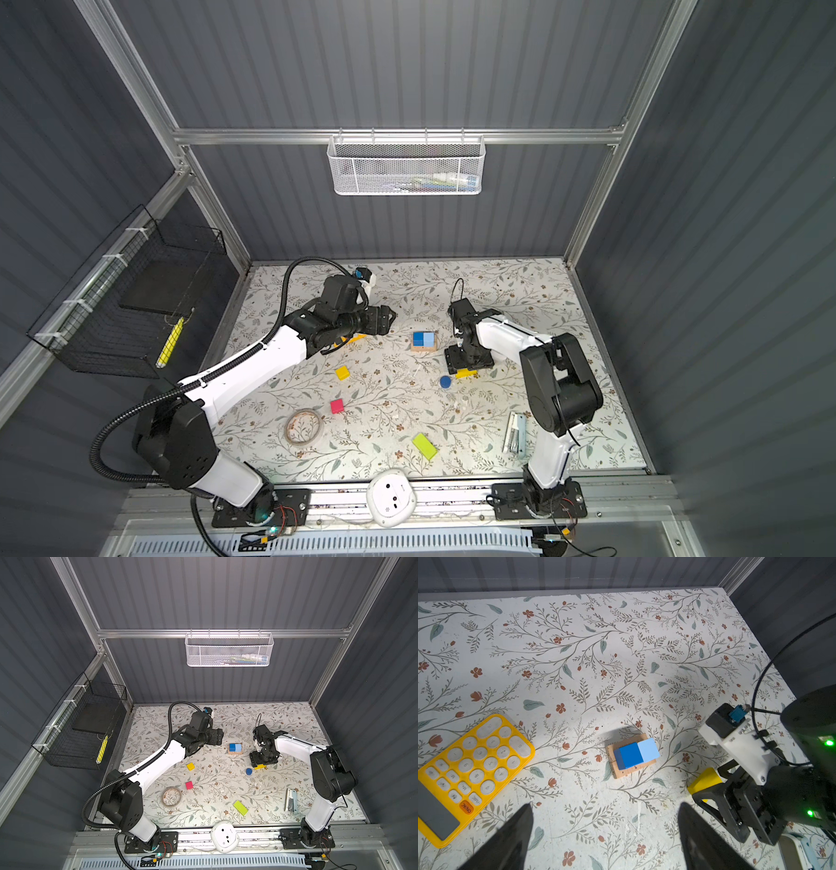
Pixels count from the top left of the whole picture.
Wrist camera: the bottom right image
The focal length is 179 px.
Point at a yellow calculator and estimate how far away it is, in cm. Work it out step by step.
Location: (461, 778)
Endpoints: (442, 753), (489, 802)
Span in pixels = sqrt((489 - 442)**2 + (802 - 753)**2) = 68 px
Actual span ~ 8.5 cm
Distance = focal length * actual span / span in pixels = 179 * 8.5 / 68 = 22.4 cm
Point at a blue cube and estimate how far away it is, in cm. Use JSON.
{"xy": [630, 754], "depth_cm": 26.1}
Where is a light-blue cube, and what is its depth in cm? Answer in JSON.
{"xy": [649, 749], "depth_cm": 27.1}
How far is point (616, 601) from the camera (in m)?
0.425
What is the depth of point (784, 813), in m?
0.198
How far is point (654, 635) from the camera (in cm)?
42.0
